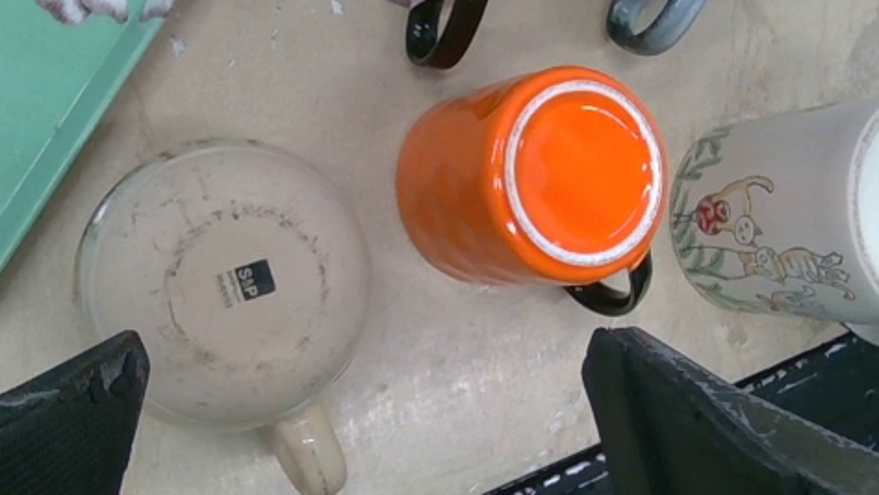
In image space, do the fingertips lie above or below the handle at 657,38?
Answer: Below
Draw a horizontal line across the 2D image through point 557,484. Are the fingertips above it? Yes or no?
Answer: Yes
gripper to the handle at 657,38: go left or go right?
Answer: Right
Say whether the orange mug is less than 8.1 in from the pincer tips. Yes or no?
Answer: Yes
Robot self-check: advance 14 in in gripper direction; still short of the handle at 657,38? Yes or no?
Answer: No
